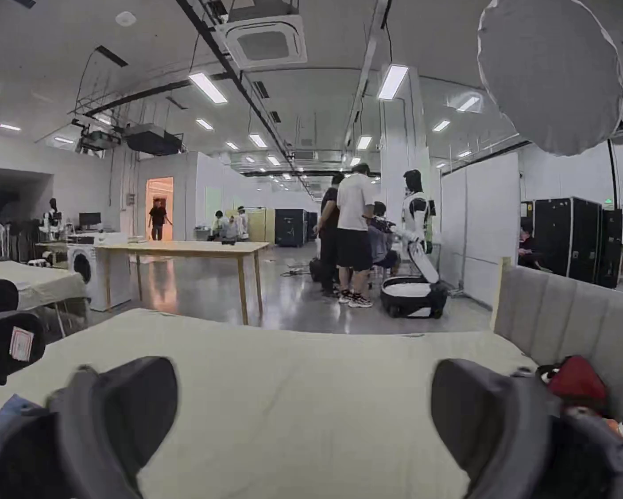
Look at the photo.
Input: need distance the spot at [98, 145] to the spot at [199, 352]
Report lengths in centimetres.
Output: About 804 centimetres apart.
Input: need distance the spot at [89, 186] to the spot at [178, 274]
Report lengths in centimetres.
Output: About 465 centimetres apart.
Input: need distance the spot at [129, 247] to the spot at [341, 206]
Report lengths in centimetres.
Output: About 228 centimetres apart.
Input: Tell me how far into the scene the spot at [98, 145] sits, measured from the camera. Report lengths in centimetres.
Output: That's 521 centimetres.
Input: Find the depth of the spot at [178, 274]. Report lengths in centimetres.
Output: I'd say 445 centimetres.
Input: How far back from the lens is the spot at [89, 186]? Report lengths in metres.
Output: I'd estimate 5.33 metres.
